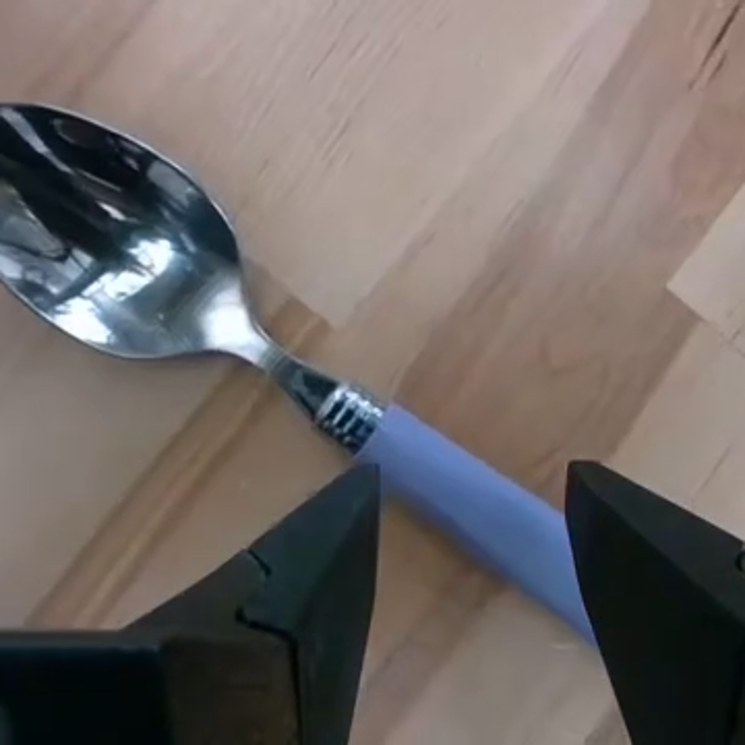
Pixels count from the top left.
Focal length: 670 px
Prompt: If the robot turned its wrist camera as little as possible so that the purple-blue handle ended up dead centre, would it turn left or right?
Response: right

Prompt: Someone directly behind the camera, looking where it looks, wants to face the purple-blue handle. Should they turn left or right?
Response: right

